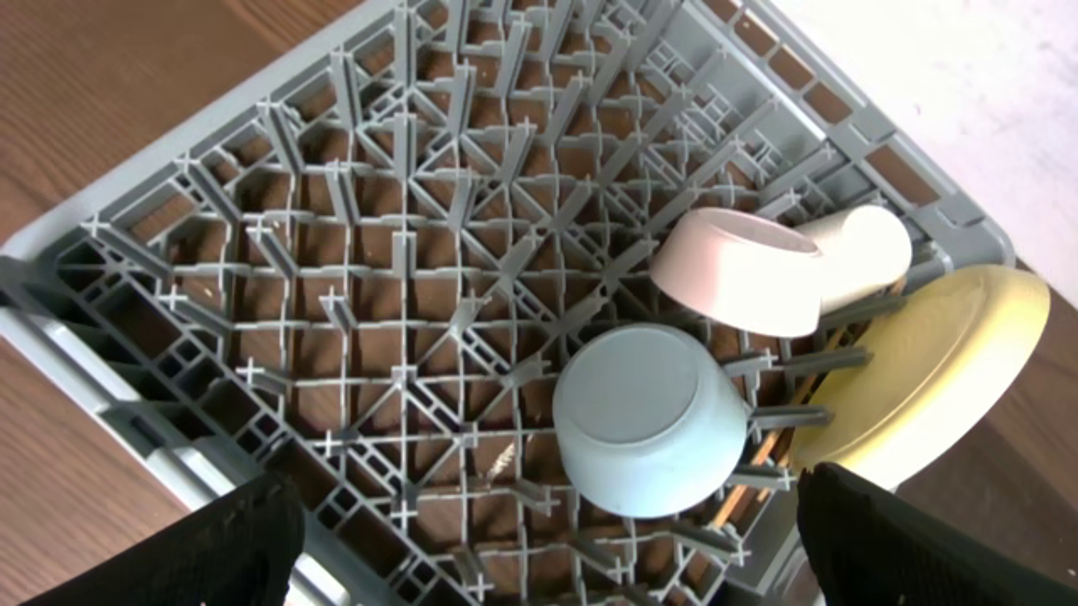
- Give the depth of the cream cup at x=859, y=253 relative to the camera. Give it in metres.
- 0.369m.
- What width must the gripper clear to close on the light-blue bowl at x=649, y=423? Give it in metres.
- 0.111m.
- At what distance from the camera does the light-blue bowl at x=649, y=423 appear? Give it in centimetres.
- 29.8cm.
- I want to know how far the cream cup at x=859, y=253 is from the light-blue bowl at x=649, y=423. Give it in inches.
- 7.8in.
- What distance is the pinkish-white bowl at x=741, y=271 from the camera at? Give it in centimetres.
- 33.3cm.
